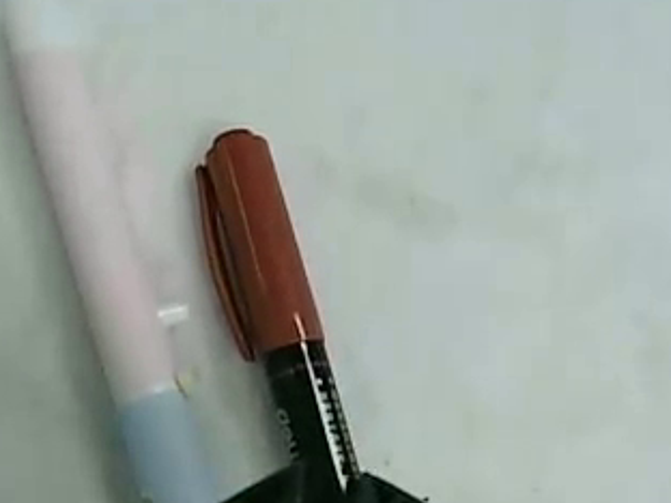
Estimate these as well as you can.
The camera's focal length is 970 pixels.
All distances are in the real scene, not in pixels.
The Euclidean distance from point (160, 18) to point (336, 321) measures 70 millimetres.
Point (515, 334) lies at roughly 186 millimetres from the camera.
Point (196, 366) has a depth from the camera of 178 millimetres.
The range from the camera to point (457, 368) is 184 millimetres.
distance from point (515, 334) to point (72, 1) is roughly 108 millimetres
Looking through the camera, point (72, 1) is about 199 millimetres away.
